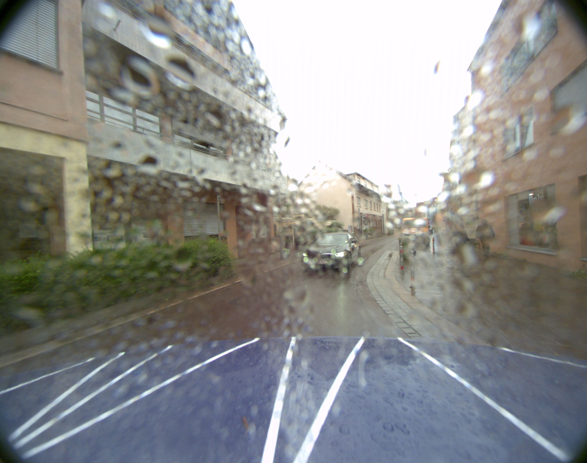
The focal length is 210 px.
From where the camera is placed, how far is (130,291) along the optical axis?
4317mm

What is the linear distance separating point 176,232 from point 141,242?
1244 mm

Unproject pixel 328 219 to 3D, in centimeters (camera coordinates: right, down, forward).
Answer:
(427, -179, 2580)

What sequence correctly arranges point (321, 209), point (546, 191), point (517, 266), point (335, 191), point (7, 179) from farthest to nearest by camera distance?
point (335, 191), point (321, 209), point (517, 266), point (546, 191), point (7, 179)

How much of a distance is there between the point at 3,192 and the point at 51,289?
447cm

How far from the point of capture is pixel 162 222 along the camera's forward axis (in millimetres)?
8216

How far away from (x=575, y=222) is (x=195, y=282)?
10.8 metres

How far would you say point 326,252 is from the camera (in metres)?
7.85

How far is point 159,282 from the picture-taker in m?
4.87

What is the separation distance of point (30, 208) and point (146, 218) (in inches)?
106

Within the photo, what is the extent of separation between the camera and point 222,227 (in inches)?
417

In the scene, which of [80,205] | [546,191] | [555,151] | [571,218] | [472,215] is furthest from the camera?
[472,215]

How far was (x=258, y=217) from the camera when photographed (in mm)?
12474

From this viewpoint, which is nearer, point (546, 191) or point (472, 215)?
point (546, 191)

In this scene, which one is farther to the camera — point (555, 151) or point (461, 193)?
point (461, 193)

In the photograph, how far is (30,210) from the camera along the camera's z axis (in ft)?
18.4

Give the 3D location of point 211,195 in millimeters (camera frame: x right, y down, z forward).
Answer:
(-3996, -1836, 9940)

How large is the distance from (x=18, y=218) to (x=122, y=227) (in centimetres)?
242

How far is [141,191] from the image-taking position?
7643 millimetres

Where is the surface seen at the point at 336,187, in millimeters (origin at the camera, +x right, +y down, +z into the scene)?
(5669, -6171, 27750)

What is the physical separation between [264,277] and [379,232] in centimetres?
3249

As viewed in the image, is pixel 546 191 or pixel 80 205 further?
pixel 546 191

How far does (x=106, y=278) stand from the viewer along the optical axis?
3940 millimetres
